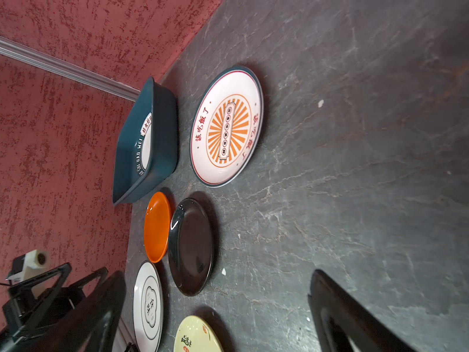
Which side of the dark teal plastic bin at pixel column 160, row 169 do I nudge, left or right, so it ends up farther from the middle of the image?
Right.
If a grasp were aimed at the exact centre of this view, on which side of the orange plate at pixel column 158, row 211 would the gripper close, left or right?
Right.
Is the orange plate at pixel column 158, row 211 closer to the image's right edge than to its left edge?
No.
